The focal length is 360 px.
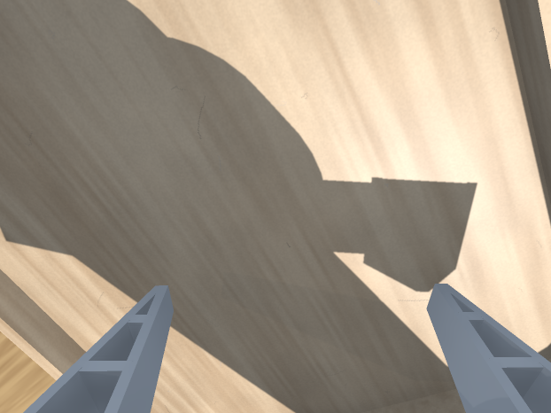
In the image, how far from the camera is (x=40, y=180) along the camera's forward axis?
119 millimetres

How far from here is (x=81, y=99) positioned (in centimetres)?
10.5

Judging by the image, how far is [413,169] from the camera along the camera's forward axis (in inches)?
4.30

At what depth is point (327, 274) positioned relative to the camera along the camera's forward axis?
12.9 cm

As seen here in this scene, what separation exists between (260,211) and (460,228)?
0.212ft

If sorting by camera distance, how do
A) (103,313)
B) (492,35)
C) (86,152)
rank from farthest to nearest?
(103,313) → (86,152) → (492,35)

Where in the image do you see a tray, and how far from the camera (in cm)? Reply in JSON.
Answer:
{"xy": [275, 189], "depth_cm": 11.5}

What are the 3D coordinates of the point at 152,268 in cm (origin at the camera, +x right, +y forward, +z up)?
(-4.5, 13.3, -2.3)

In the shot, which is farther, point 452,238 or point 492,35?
point 452,238

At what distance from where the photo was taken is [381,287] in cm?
13.0

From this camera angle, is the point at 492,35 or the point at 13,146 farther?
the point at 13,146

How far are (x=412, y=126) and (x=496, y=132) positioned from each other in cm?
2.4

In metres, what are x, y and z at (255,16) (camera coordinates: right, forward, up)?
(-0.005, 0.093, 0.049)

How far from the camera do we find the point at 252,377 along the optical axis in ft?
0.514

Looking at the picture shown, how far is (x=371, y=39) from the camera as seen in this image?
9.4 cm

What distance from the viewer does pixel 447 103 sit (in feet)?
0.327

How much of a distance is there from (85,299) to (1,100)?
76 mm

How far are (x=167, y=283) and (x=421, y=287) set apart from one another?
0.303ft
